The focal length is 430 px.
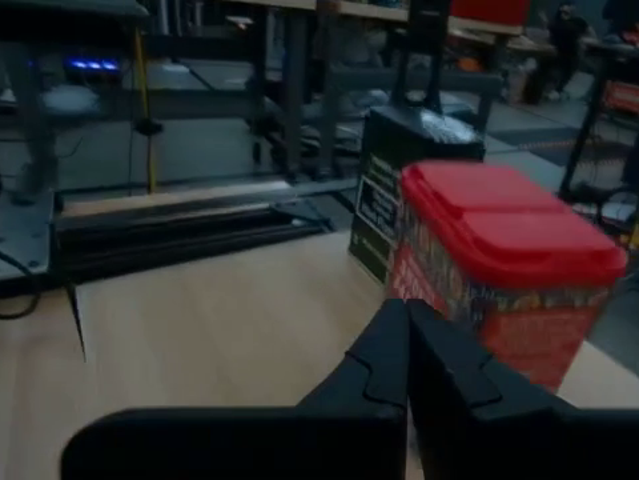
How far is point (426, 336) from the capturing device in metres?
0.08

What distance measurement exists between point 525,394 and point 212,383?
12.7 cm

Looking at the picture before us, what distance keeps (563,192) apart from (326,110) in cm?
150.8

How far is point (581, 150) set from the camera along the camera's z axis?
248.8 centimetres

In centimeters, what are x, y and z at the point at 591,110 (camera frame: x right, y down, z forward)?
(159.7, -76.4, 238.5)

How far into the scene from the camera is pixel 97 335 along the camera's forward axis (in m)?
0.18

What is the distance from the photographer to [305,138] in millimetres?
2548

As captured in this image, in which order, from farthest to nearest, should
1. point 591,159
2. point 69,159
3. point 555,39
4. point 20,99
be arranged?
1. point 555,39
2. point 591,159
3. point 69,159
4. point 20,99

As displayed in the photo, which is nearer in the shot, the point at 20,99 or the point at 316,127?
the point at 20,99

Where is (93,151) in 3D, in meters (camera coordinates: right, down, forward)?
(-1.299, -0.513, 2.641)

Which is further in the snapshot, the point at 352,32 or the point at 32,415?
the point at 352,32

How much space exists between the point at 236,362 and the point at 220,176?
8.126ft

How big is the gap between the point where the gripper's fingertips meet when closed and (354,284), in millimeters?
112

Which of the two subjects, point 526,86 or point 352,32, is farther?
point 526,86

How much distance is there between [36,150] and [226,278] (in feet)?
7.15

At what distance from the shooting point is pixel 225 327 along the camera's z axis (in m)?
0.19

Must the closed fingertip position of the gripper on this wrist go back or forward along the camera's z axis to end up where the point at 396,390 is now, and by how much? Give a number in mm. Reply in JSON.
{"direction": "back", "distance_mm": 47}

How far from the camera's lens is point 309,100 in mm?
2463

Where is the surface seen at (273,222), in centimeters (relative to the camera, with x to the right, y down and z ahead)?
(-5.6, -2.2, 55.4)

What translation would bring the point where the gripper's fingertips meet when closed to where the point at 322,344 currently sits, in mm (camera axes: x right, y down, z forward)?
(-20, 25, 74)

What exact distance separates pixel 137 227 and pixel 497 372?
1.681 feet

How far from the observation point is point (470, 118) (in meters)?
2.80

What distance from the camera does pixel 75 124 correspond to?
7.020 feet

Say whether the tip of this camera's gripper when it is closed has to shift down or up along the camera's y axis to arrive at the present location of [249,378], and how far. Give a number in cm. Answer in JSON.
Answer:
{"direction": "down", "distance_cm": 3.2}

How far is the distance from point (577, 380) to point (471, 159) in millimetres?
102

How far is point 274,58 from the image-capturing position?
2697 mm

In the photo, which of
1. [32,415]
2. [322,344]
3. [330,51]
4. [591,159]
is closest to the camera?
[322,344]
